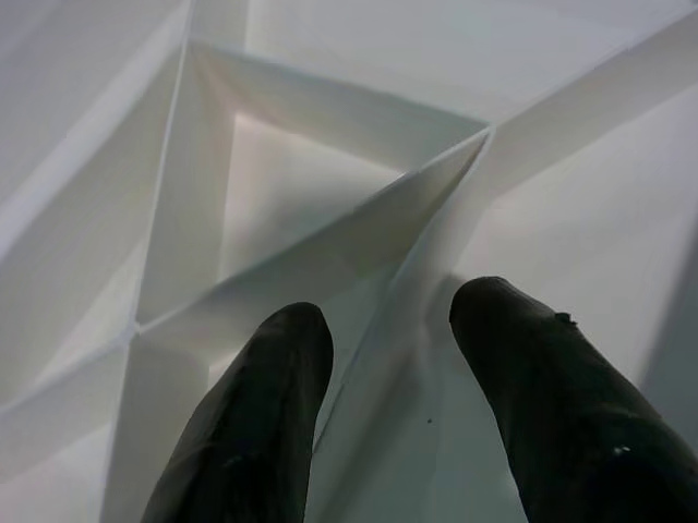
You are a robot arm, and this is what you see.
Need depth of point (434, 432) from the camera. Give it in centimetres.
That's 11.0 centimetres.
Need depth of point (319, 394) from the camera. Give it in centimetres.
That's 8.7 centimetres.
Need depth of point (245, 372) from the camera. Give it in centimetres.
That's 6.9 centimetres.
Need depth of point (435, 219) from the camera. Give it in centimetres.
That's 11.7 centimetres.
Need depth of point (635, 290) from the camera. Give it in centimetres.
That's 11.1 centimetres.
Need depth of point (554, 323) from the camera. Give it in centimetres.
That's 7.7 centimetres.
